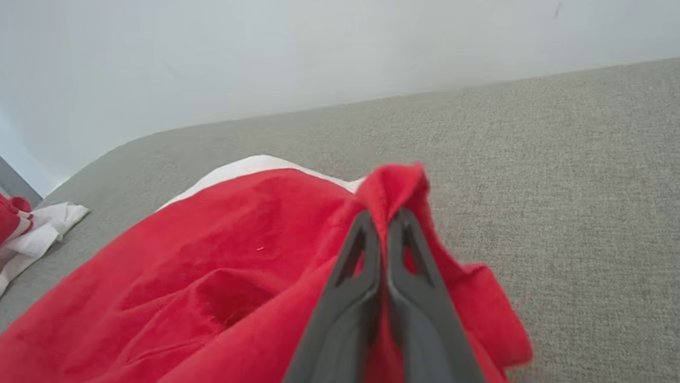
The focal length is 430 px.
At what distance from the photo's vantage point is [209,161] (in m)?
0.403

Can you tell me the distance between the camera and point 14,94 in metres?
0.925

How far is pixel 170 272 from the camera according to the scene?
0.211m

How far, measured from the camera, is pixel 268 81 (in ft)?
2.069

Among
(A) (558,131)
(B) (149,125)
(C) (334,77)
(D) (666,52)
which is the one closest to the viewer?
(A) (558,131)

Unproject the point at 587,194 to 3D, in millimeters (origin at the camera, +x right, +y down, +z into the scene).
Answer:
(123, 2, 198)

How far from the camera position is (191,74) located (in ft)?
2.253

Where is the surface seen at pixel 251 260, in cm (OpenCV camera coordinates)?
(-4.2, 3.3, 21.6)

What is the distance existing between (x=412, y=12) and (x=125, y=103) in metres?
0.558

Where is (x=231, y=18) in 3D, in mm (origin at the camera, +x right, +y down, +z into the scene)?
(-144, -232, 588)

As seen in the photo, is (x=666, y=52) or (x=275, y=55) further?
(x=275, y=55)

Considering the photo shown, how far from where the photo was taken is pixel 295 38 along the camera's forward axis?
22.23 inches

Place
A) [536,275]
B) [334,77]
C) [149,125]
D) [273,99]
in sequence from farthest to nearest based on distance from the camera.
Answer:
1. [149,125]
2. [273,99]
3. [334,77]
4. [536,275]

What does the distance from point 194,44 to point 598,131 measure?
57.5 cm

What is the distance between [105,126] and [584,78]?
0.848 metres

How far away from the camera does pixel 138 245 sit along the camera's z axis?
234mm

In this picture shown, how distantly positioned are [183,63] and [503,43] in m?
0.473

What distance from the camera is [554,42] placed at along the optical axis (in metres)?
0.432

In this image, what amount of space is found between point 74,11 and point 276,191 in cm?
65.9

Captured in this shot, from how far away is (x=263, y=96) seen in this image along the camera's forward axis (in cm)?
65.2

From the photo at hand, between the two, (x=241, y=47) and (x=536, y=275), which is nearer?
(x=536, y=275)

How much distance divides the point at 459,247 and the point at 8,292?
0.356 meters

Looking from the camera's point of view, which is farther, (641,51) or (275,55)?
(275,55)
